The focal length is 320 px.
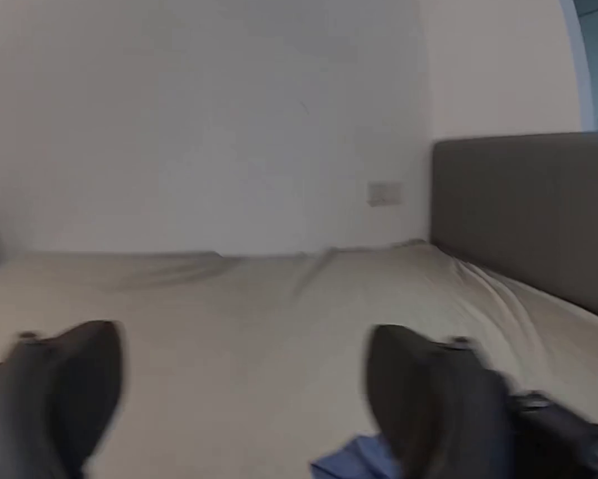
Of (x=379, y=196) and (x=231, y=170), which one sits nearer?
(x=231, y=170)

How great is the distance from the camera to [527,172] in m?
0.89

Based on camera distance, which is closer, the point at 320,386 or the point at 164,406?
the point at 164,406

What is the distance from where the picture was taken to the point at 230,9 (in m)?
1.11

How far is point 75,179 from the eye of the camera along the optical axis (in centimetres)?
114.3

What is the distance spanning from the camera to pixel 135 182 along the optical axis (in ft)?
3.97

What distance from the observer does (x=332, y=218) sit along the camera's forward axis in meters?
1.44

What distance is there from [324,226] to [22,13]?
1855 mm

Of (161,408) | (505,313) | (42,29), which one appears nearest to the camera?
(161,408)

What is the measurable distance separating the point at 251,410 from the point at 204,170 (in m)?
1.00

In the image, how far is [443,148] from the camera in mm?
1344

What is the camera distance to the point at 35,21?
88.1cm

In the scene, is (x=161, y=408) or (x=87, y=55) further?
(x=87, y=55)

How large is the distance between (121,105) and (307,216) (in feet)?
3.14

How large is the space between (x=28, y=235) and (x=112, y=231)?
0.47 metres

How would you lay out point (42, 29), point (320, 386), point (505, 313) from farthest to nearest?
point (42, 29)
point (505, 313)
point (320, 386)

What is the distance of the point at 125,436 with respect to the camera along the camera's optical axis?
1.332 feet

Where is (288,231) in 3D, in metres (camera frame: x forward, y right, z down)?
(1.408, -0.044, -0.034)

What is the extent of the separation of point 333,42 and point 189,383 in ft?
4.60

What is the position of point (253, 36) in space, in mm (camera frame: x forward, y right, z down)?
(1165, -176, -868)

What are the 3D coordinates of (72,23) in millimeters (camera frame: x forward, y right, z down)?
(944, -1012, -955)

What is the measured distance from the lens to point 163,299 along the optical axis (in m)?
0.92

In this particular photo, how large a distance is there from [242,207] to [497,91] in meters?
1.16
